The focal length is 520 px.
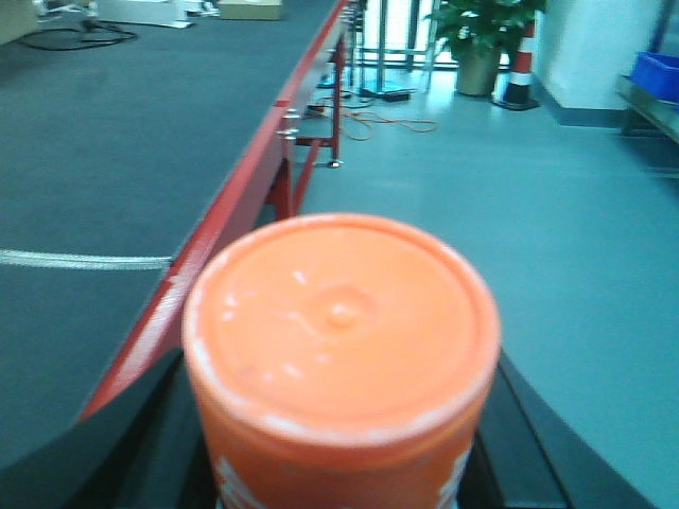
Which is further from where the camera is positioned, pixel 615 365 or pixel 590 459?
pixel 615 365

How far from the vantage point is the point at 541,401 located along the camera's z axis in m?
0.092

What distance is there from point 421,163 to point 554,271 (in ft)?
3.807

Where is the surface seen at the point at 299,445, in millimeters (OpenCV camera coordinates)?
(-4, 28, 70)

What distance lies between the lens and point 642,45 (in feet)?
11.269

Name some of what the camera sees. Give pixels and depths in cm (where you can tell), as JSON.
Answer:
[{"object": "blue bin", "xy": [658, 74]}, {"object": "shelf", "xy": [642, 106]}, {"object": "orange cylinder", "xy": [340, 330], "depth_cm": 8.3}]

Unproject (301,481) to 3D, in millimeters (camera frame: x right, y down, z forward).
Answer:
(-4, 34, 73)

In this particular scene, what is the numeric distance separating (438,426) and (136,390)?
5.5cm

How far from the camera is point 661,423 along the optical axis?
1.610 metres

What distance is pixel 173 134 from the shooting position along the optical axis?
0.924m

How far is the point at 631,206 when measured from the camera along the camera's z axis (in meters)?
2.752

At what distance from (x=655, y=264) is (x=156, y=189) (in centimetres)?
227.5

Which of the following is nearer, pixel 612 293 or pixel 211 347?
pixel 211 347

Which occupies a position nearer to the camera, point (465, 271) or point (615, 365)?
point (465, 271)

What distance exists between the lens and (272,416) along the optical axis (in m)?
0.072

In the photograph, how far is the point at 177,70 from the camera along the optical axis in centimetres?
123.7

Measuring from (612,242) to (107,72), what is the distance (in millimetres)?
2237

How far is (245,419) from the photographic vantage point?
7.2 cm
